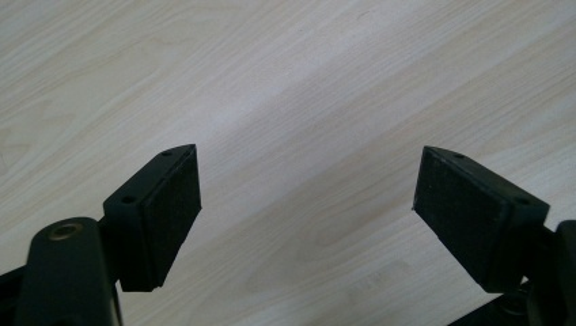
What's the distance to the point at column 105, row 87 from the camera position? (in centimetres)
21.4

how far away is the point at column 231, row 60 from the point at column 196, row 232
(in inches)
4.6

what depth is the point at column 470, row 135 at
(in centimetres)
17.2

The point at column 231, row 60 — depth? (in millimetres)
202

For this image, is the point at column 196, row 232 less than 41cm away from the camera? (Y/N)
Y

